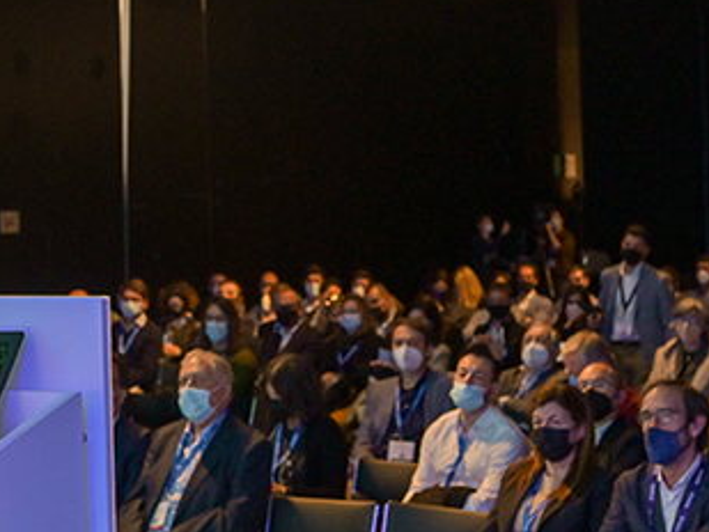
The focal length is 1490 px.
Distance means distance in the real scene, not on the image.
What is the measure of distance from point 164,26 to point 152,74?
0.48 metres

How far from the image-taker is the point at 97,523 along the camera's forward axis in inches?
129

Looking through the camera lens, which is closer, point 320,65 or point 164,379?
point 164,379

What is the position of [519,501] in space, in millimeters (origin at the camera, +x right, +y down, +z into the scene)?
(534, 763, 4871)

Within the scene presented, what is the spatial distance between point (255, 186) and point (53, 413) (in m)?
12.0

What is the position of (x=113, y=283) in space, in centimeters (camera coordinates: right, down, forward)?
(-214, 15, 1315)

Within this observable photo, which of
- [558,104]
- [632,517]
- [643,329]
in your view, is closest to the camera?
[632,517]

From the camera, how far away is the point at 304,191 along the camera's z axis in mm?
15517

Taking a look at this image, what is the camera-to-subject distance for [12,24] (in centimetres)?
1260

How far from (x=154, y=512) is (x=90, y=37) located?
8.49 m

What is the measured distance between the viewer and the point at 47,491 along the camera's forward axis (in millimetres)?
3098

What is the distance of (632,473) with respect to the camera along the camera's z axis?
4642 mm

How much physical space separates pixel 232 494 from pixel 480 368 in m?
1.33

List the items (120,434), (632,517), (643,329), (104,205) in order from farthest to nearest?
1. (104,205)
2. (643,329)
3. (120,434)
4. (632,517)

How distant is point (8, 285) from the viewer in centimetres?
1271

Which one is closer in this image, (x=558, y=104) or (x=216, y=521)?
(x=216, y=521)

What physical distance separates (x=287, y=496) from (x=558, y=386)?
1476mm

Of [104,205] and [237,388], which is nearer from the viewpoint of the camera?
[237,388]

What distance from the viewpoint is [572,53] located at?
18253mm

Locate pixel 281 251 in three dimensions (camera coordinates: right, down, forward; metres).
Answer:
(-0.75, -0.15, 15.23)

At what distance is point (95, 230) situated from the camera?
13.3m

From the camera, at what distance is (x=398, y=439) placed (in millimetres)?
6943

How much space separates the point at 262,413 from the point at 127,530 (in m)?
2.02
